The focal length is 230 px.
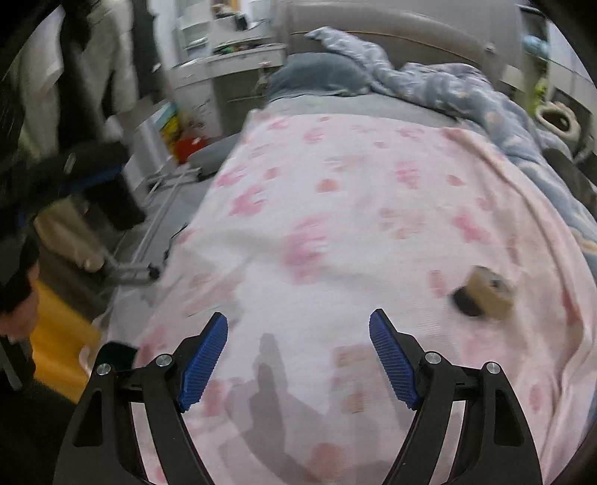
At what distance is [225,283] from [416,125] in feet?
1.75

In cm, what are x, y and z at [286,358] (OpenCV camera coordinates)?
(-0.8, 7.4, 14.5)

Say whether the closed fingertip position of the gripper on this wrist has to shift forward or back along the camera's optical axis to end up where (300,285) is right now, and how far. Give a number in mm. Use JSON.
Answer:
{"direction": "forward", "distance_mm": 56}

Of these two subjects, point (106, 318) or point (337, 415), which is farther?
point (106, 318)

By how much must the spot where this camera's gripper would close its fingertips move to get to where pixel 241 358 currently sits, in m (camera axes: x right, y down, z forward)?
(-0.041, 0.040, 0.018)

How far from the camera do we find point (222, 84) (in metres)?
1.20

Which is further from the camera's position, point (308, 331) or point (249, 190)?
point (249, 190)

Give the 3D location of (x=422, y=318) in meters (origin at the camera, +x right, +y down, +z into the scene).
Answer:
(0.098, 0.052, 0.154)

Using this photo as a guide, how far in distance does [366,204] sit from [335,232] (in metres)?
0.06

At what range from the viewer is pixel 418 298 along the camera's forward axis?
0.17 metres

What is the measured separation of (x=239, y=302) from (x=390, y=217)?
173 mm

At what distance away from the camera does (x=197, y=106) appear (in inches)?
47.52

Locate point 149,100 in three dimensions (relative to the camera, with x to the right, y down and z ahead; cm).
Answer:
(-65.5, -66.5, 68.5)

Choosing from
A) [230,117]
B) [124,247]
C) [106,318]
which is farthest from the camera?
[230,117]

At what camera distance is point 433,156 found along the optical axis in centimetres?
32.7

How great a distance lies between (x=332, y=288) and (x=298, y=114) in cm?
49.1

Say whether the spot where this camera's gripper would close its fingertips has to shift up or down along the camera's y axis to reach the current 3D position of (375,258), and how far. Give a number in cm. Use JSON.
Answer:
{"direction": "up", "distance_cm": 3.0}

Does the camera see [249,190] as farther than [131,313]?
No

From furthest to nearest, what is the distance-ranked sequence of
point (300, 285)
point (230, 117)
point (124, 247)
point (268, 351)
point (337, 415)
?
point (230, 117), point (124, 247), point (300, 285), point (268, 351), point (337, 415)

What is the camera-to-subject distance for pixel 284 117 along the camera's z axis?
18.75 inches

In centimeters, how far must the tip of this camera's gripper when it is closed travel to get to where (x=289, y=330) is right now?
3.7

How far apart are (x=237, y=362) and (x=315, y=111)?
1.898 feet

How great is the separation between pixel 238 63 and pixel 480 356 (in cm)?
159.5

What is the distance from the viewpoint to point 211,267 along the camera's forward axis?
0.685 feet

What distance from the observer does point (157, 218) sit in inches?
37.36

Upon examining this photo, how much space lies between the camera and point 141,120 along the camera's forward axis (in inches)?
29.79

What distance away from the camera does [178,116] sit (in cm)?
123.9
